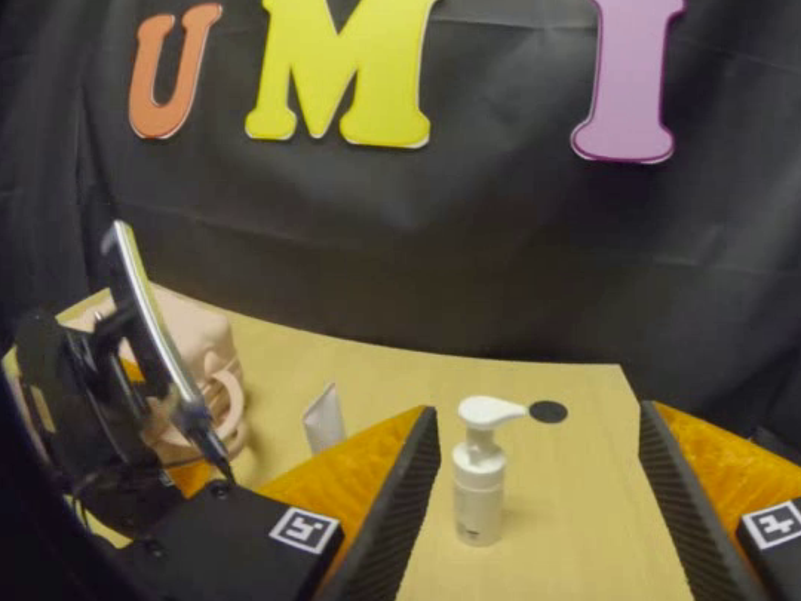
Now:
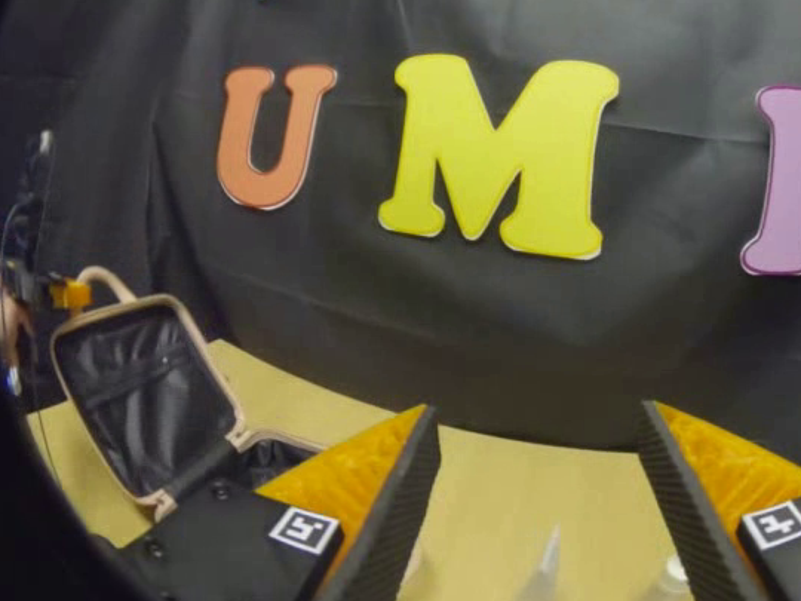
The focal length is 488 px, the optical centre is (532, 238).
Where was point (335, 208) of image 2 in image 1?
[216, 127]
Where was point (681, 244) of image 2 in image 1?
[505, 125]
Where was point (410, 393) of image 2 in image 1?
[279, 299]
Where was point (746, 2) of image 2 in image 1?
out of view
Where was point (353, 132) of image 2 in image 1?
[231, 57]
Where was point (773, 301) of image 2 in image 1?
[621, 195]
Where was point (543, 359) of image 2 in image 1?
[393, 253]
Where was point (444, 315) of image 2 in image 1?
[304, 215]
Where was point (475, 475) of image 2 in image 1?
[333, 370]
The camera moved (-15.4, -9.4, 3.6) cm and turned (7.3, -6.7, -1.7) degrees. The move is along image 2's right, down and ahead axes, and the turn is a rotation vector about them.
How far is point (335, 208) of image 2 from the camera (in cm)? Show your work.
In image 1: (216, 127)
Lens distortion: too large to triangulate
Depth: about 79.3 cm
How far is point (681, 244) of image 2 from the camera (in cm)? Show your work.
In image 1: (505, 125)
Lens distortion: too large to triangulate
Depth: about 67.2 cm
